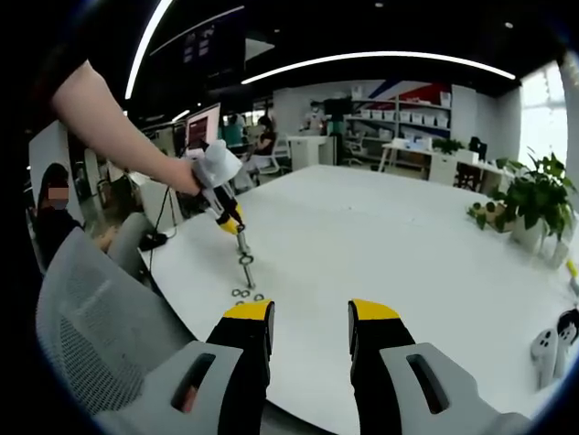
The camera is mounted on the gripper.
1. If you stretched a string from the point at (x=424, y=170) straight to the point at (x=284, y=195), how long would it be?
392.3 centimeters.
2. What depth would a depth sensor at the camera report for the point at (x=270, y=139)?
251.4 centimeters.
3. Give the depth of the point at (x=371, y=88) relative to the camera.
406.0 centimeters.
